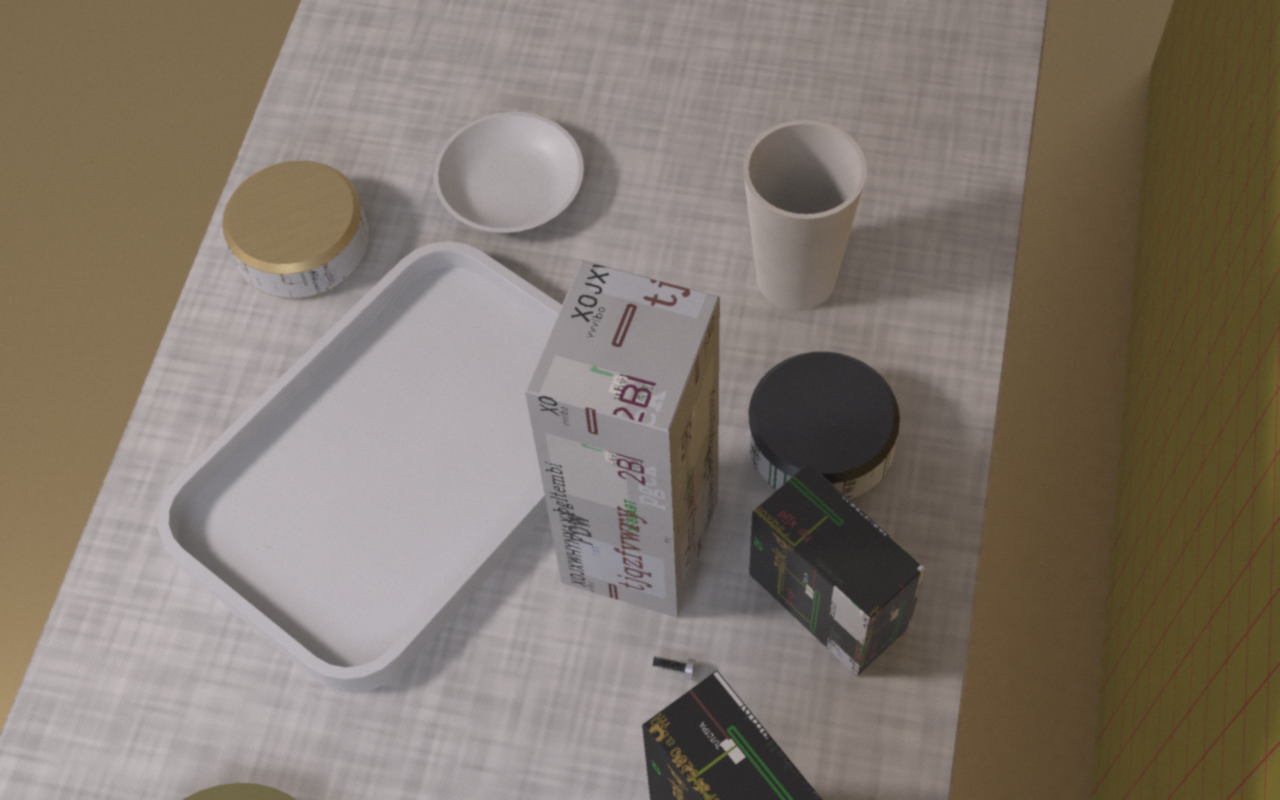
Is the box at [833, 568] more in the foreground than the point at [58, 65]?
A: Yes
B: No
A
The can at [823, 422] — depth?
A: 938 mm
B: 537 mm
A
What's the z-distance of the point at [355, 330] from the camera?
A: 1009 mm
B: 627 mm
A
what is distance of the point at [240, 479] to the camera
A: 970 mm
B: 2020 mm
A
How much distance lies between the can at [823, 422] and the box at [833, 568], point to point?
A: 118 mm
B: 252 mm
A
Could you check which is nearer to the camera, the point at [372, 653] or the point at [570, 187]?
A: the point at [570, 187]
B: the point at [372, 653]
B
Quick check: how far is the point at [529, 469] from the point at [570, 187]?
A: 194 mm
B: 309 mm
A
